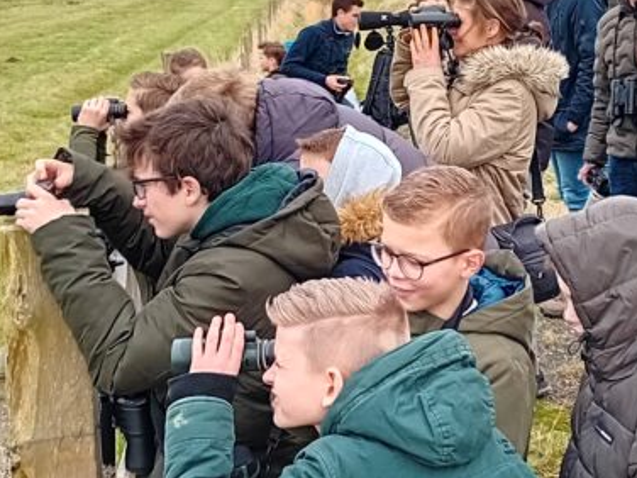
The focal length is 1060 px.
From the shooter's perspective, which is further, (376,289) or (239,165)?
(239,165)

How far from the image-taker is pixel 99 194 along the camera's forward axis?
326 cm

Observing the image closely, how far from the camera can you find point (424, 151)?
13.1ft

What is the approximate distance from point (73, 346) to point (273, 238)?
556 mm

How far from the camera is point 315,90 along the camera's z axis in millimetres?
3493

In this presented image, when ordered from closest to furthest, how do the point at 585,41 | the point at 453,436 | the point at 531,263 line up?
1. the point at 453,436
2. the point at 531,263
3. the point at 585,41

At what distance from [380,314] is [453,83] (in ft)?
7.37

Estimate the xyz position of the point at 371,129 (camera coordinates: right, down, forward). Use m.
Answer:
(0.20, -0.40, 3.85)

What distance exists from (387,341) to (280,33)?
24.2 m

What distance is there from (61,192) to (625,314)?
162cm

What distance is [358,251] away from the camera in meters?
2.87

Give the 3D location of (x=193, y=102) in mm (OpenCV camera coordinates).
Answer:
(-332, -371, 2894)

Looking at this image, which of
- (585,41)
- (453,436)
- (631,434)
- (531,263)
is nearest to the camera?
(453,436)

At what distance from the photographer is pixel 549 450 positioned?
14.6ft

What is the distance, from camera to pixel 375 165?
326 cm

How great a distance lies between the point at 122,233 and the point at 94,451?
827 millimetres

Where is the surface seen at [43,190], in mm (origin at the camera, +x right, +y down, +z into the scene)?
(-689, -127, 2776)

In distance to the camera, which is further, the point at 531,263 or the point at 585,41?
the point at 585,41

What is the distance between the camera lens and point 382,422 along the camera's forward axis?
72.9 inches

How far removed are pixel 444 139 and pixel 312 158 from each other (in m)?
0.85

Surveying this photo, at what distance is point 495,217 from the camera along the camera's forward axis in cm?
403

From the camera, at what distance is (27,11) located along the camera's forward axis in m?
43.6

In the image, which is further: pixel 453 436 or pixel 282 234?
pixel 282 234
